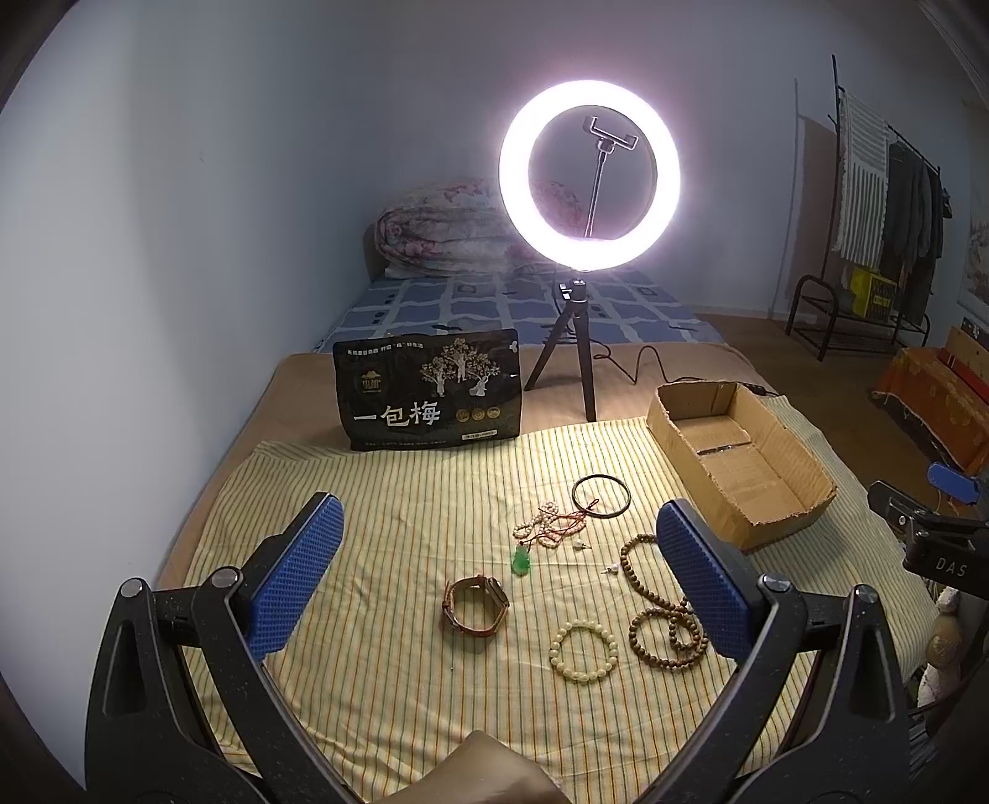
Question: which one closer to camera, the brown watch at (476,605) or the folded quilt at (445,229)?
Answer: the brown watch

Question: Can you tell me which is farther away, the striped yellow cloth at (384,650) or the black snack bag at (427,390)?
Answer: the black snack bag

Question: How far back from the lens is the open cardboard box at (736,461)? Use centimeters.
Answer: 44.0 centimeters

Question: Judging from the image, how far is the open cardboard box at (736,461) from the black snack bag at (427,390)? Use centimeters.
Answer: 42.7 centimeters

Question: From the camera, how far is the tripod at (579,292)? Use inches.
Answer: 19.9 inches

